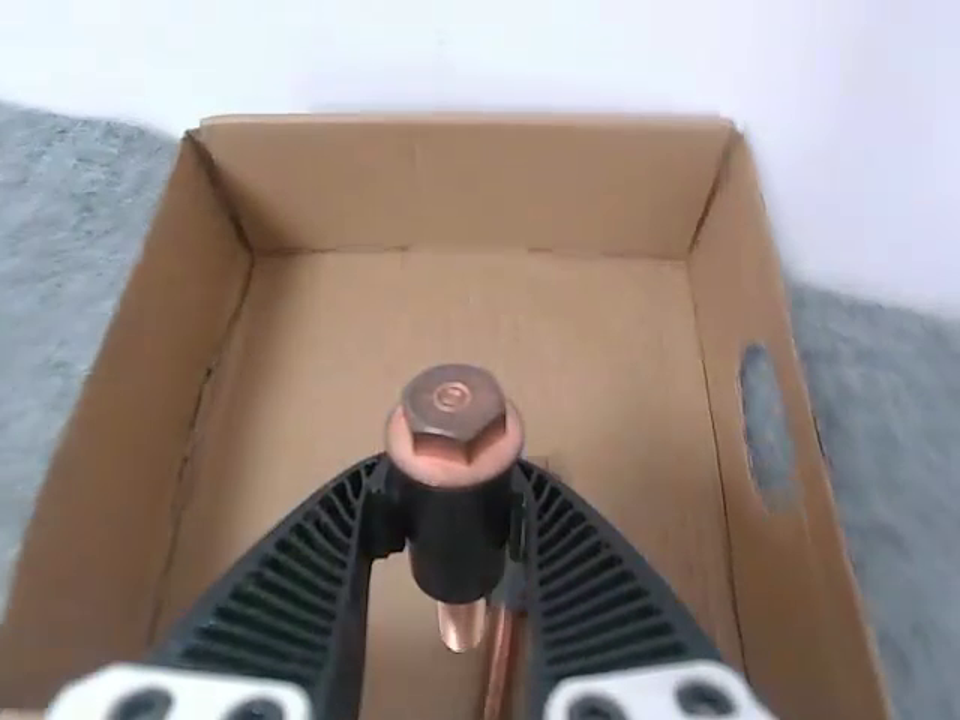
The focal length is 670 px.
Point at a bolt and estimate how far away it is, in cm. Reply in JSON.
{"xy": [455, 404], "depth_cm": 11.1}
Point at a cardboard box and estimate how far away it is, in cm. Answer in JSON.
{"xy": [588, 258], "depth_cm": 28.8}
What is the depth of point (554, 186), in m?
0.261
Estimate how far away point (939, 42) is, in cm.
19.6
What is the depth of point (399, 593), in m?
0.220
